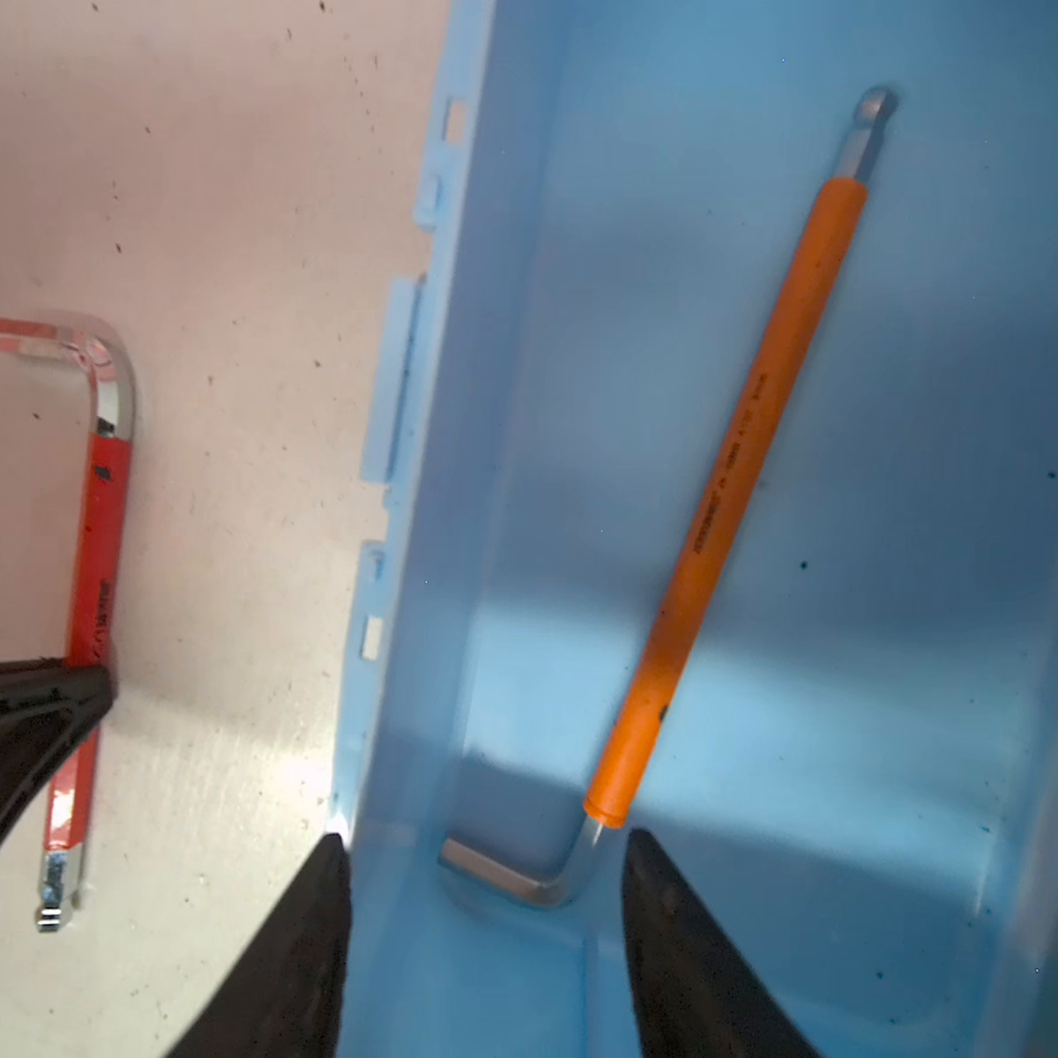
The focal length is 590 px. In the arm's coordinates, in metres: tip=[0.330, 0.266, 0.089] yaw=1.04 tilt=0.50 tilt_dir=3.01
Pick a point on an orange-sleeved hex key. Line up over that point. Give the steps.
Orange-sleeved hex key: at (840, 200)
Spot straight below the gripper: (525, 714)
Error right in the image ~ 0.078 m
Error up in the image ~ 0.124 m
Image right, in the arm's axes = (cos(yaw), sin(yaw)) = (cos(1.04), sin(1.04)) = (0.506, 0.862)
Image up, in the arm's axes = (-sin(yaw), cos(yaw)) = (-0.862, 0.506)
Move = error right * image right + error up * image up = 0.078 * (0.506, 0.862) + 0.124 * (-0.862, 0.506) = (-0.067, 0.130) m
New position = tip + move = (0.330, 0.266) + (-0.067, 0.130) = (0.263, 0.396) m
Length of the move = sqrt((-0.067)**2 + 0.130**2) = 0.146 m
Lined up already (within 0.02 m)? 0.146 >= 0.02, so no
